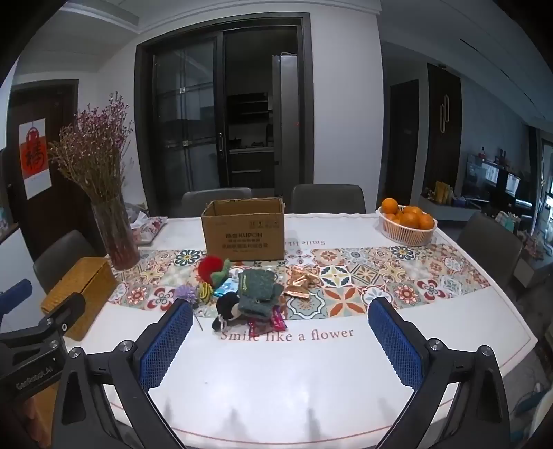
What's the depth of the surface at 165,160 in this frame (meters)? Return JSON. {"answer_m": 1.69}
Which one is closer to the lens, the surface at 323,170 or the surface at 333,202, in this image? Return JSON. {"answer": "surface at 333,202"}
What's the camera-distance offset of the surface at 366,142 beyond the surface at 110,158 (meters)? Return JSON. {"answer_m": 1.06}
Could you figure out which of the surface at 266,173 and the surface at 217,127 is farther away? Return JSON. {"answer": "surface at 266,173"}
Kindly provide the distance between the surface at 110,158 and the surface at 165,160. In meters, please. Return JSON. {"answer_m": 1.45}
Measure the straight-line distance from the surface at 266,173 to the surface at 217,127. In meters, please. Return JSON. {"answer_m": 2.02}
